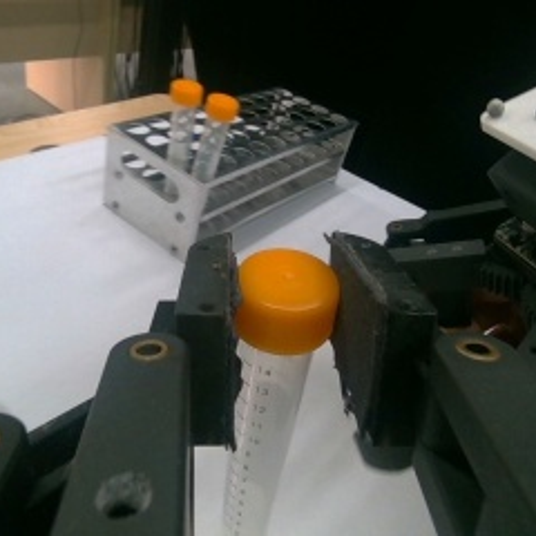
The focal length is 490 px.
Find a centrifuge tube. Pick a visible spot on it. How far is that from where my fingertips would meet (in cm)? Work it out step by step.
Where the fingertips would meet: pixel (274, 276), depth ≈ 11.2 cm
Centrifuge tube: pixel (219, 103), depth ≈ 31.8 cm
Ahead = object depth - fingertip depth = 31.8 - 11.2 = 20.6 cm
Right of the fingertips ≈ -1.7 cm
Down from the fingertips ≈ -11.0 cm
Distance = sqrt(ahead^2 + right^2 + down^2) = sqrt(20.6^2 + (-1.7)^2 + (-11.0)^2) = 23.4 cm
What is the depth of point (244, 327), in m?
0.103
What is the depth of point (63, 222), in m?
0.395
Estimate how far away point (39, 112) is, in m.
2.035
